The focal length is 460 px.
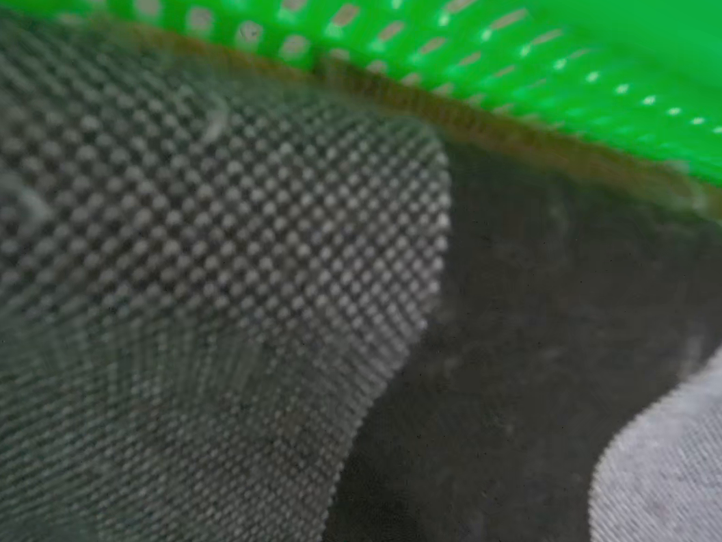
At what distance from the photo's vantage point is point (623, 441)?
10.8 centimetres

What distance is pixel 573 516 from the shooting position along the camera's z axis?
0.107m

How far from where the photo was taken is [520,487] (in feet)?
0.328

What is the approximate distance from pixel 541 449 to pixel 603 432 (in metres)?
0.017

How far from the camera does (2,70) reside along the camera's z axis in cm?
5.7

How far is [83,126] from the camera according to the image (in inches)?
2.32

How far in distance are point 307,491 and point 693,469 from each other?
10.3 cm

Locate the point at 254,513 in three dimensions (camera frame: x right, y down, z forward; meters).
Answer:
(-0.019, 0.041, 0.080)

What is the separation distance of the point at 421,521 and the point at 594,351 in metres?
0.049

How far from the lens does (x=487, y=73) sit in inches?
3.59

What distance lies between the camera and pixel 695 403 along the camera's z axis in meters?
0.113

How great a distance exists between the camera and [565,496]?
4.15 inches

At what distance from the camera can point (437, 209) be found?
0.234ft

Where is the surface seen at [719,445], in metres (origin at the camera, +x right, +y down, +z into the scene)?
(0.095, 0.043, 0.118)

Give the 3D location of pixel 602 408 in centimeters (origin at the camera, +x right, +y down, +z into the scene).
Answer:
(5.4, 2.9, 10.1)
